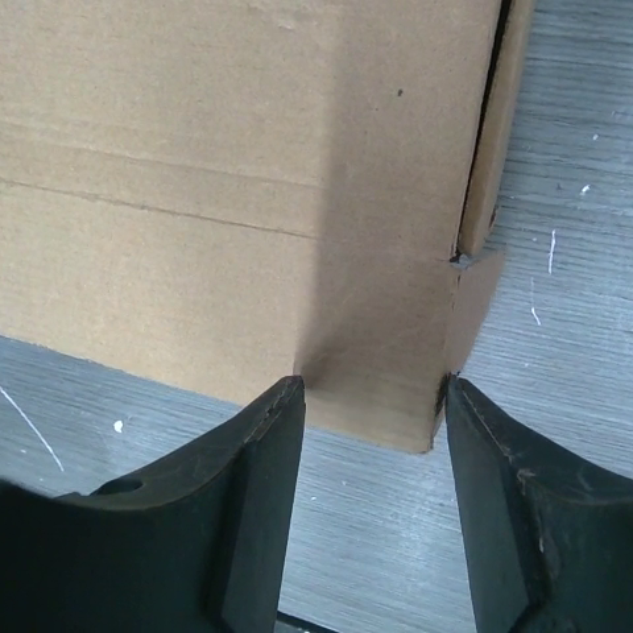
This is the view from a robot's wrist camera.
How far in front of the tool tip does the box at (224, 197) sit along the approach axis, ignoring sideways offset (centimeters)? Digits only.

3.5

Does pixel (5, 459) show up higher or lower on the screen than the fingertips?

lower

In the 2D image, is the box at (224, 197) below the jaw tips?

no

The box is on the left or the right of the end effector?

left

